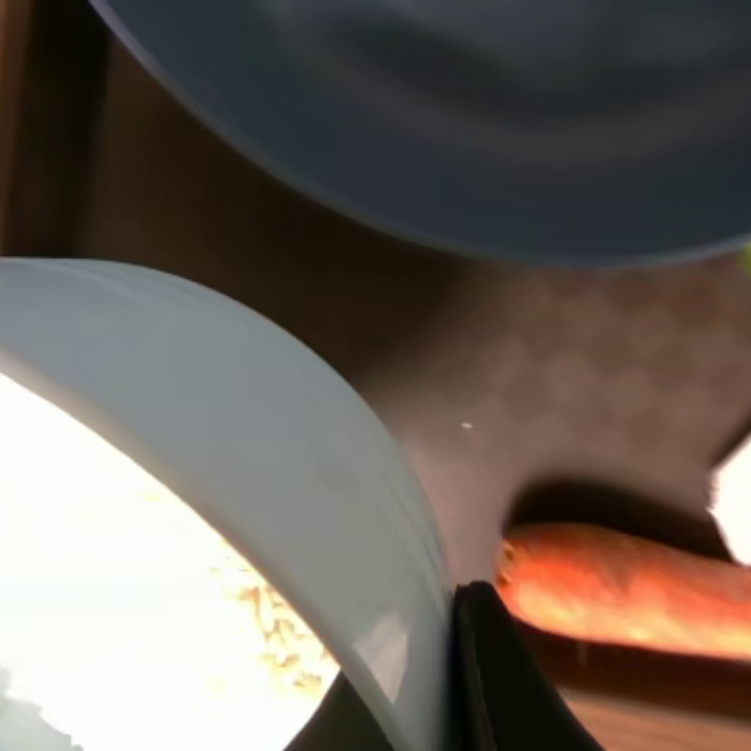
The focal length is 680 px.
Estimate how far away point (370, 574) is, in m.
0.072
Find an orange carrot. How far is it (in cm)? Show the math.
Position in the image: (595, 585)
Edge pixels: (703, 655), (719, 561)
Size in pixels = √((719 - 703)² + (655 - 561)²) = 95 px
True size ≈ 2.6 cm
Depth = focal length × true size / size in pixels = 680 × 2.6 / 95 = 18.6 cm
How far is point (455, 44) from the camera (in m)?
0.154
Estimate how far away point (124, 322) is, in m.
0.074
